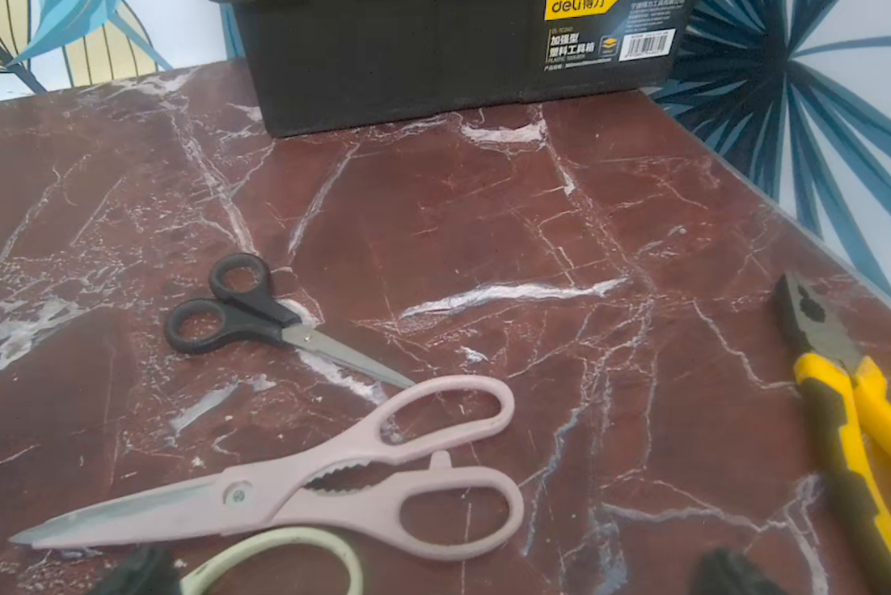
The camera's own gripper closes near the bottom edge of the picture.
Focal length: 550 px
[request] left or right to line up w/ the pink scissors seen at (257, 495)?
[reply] left
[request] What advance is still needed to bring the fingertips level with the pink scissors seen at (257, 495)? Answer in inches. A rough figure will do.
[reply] 4
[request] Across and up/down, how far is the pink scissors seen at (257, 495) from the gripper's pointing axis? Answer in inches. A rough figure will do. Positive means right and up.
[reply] [-3, -4]
